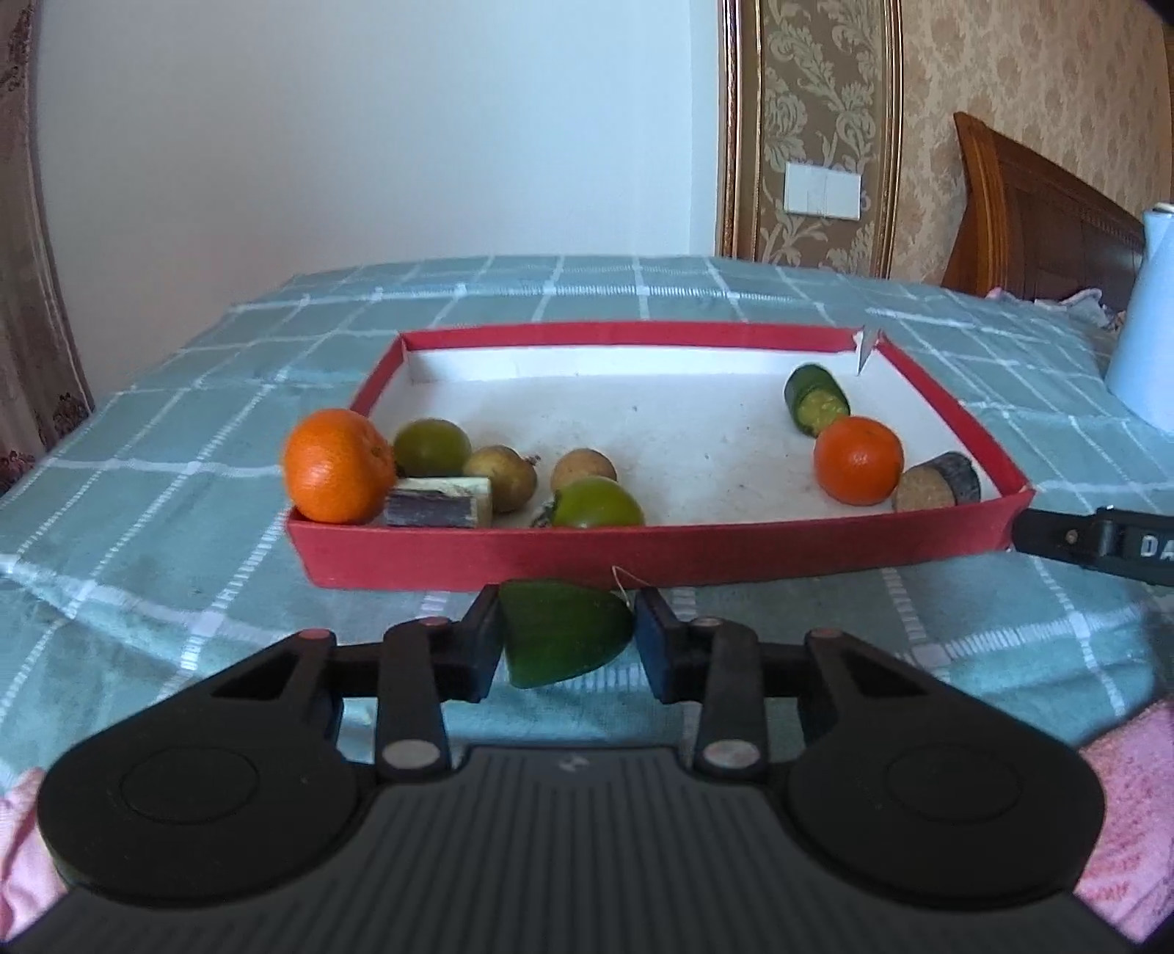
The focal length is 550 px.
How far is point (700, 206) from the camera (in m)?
0.846
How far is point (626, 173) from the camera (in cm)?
82.1
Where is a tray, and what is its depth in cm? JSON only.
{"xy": [682, 402], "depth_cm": 31.0}
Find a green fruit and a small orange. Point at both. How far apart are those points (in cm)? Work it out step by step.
Green fruit: pixel (593, 501), depth ≈ 18.8 cm
Small orange: pixel (336, 461), depth ≈ 17.0 cm
Difference across the image ≈ 8.7 cm
Depth difference = 18.8 − 17.0 = 1.8 cm
Distance = √(difference across the image² + depth difference²) = √(8.7² + 1.8²) = 8.9 cm
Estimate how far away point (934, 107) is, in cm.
78.7
